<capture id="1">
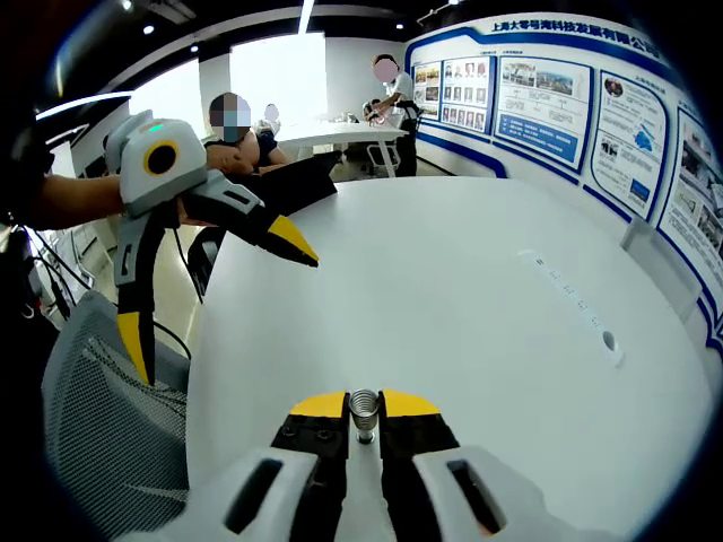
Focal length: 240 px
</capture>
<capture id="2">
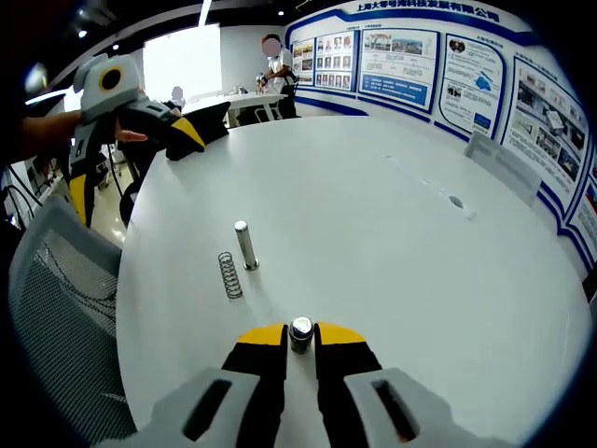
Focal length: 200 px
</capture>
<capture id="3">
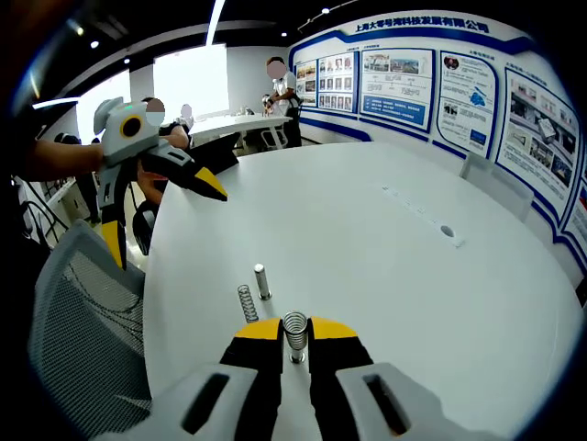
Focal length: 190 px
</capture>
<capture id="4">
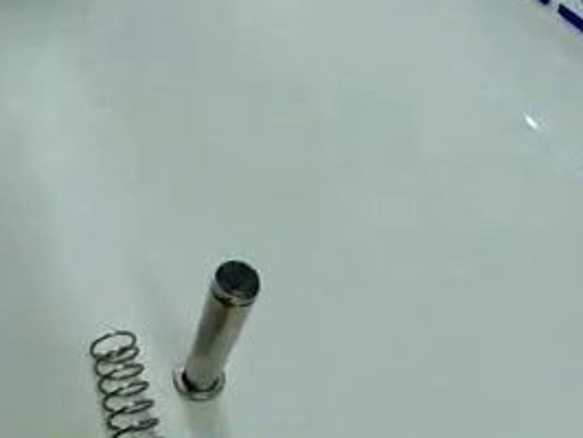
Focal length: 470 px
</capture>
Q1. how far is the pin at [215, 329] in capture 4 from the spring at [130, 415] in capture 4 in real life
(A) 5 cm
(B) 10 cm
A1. A

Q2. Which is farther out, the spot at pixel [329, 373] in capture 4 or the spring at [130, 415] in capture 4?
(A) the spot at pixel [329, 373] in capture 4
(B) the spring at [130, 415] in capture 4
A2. A

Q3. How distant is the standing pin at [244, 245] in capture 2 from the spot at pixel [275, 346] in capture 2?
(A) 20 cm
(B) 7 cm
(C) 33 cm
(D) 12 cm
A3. D

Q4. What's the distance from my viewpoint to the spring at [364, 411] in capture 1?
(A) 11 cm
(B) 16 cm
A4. A

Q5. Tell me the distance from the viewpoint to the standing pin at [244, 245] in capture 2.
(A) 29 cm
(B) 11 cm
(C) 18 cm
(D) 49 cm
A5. C

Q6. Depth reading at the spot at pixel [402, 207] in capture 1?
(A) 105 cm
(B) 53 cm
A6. B

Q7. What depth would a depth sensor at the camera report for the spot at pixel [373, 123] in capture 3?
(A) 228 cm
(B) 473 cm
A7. A

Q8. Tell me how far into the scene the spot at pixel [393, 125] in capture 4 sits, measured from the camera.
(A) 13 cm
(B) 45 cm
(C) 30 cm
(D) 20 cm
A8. C

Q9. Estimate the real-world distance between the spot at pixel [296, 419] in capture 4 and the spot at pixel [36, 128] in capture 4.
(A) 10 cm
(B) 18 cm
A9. B

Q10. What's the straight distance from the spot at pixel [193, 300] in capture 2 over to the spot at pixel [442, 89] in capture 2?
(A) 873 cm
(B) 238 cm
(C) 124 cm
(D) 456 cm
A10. B

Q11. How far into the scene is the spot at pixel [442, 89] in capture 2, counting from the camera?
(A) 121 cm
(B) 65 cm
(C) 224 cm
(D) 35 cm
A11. A

